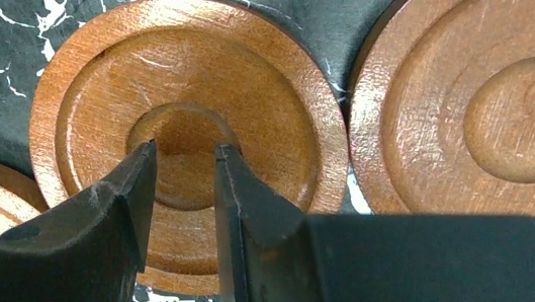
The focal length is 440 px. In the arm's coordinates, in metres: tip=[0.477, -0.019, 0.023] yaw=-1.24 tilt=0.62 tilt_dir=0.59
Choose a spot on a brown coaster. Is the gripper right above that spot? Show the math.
Brown coaster: pixel (178, 71)
Spot straight below the gripper: (183, 149)
Error right in the image ≈ -0.001 m
Error up in the image ≈ 0.028 m
Image right, in the arm's axes = (cos(yaw), sin(yaw)) = (cos(-1.24), sin(-1.24)) = (0.325, -0.946)
Image up, in the arm's axes = (-sin(yaw), cos(yaw)) = (0.946, 0.325)
Move = error right × image right + error up × image up = -0.001 × (0.325, -0.946) + 0.028 × (0.946, 0.325) = (0.026, 0.010) m
New position = tip + move = (0.477, -0.019) + (0.026, 0.010) = (0.503, -0.009) m
Distance to move = √(0.026² + 0.010²) = 0.028 m
Lined up (within 0.02 m)? 0.028 ≥ 0.02, so no
